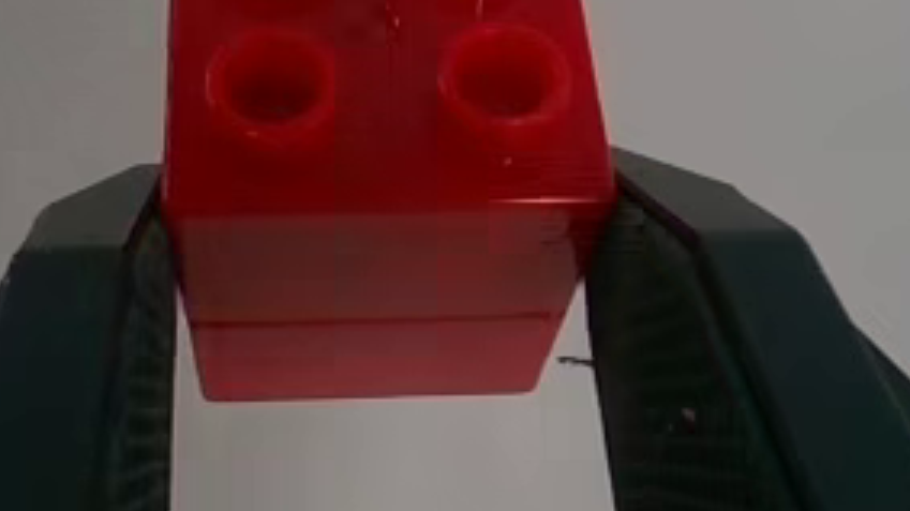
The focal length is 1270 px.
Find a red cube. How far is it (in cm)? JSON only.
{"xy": [381, 130], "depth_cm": 8.8}
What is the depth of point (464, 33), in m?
0.089
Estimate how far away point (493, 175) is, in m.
0.086
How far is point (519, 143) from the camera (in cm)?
8.6
